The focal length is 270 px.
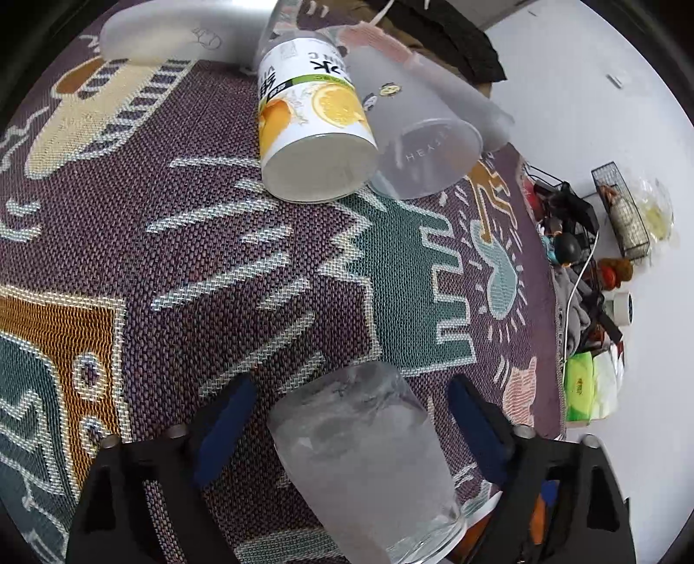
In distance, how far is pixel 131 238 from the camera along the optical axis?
96mm

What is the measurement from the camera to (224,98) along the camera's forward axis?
5.29 inches

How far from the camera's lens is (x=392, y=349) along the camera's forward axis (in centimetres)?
16.6

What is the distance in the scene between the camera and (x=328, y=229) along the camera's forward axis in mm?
158

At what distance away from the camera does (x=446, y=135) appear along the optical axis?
13.5cm

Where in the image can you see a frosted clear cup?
(369,464)

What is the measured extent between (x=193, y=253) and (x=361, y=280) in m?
0.10

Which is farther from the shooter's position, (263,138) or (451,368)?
(451,368)

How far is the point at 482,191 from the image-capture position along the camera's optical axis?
0.30 meters

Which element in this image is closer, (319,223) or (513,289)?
(319,223)

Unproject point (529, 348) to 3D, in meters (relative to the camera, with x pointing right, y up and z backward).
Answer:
(0.231, -0.061, -0.283)

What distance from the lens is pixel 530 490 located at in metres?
0.04

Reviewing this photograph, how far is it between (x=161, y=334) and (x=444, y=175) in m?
0.21

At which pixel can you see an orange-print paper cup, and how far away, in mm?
(312, 116), 98 mm

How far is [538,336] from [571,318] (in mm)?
163

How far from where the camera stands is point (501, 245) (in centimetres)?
29.4

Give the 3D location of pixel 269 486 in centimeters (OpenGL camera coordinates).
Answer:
(-4.1, -9.4, -10.8)

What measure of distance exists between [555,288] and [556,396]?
0.19 m
